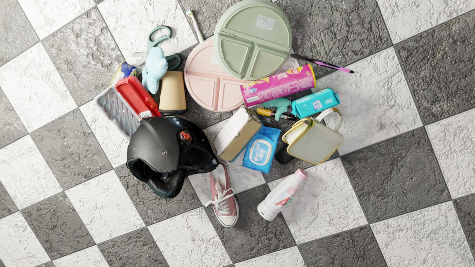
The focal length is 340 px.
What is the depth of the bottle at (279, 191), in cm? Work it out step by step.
Edges: (304, 170), (261, 216)
Real size ≈ 20.2 cm
Apparent size = √((304 − 261)² + (216 − 170)²) = 63 px
Distance from the camera = focal length × real size / apparent size = 340 × 20.2 / 63 = 109.0 cm
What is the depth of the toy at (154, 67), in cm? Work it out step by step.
Edges: (162, 49), (147, 90)
Real size ≈ 13.4 cm
Apparent size = √((162 − 147)² + (90 − 49)²) = 44 px
Distance from the camera = focal length × real size / apparent size = 340 × 13.4 / 44 = 103.5 cm
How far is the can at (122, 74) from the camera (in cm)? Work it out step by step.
Edges: (109, 85), (138, 71)
Real size ≈ 10.4 cm
Apparent size = √((138 − 109)² + (85 − 71)²) = 32 px
Distance from the camera = focal length × real size / apparent size = 340 × 10.4 / 32 = 110.5 cm
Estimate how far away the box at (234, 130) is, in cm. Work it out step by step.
Edges: (255, 112), (218, 156)
Real size ≈ 17.8 cm
Apparent size = √((255 − 218)² + (156 − 112)²) = 57 px
Distance from the camera = focal length × real size / apparent size = 340 × 17.8 / 57 = 106.2 cm
